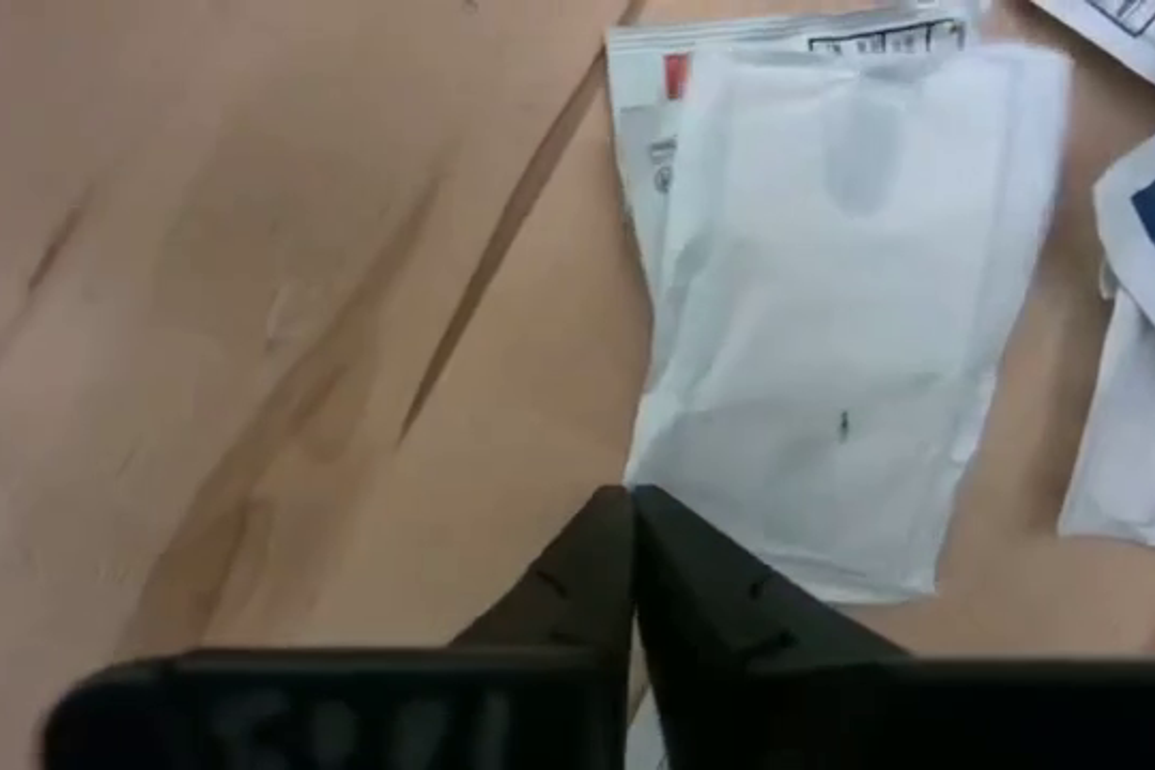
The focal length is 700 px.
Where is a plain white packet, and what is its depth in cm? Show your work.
Position in the image: (860, 206)
Endpoints: (661, 282), (1005, 335)
Apparent size = √((1005 − 661)² + (335 − 282)²) = 348 px
True size ≈ 5.5 cm
Depth = focal length × true size ÷ apparent size = 700 × 5.5 ÷ 348 = 11.1 cm
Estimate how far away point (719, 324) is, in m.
0.105
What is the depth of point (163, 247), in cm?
9.9
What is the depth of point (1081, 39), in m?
0.108
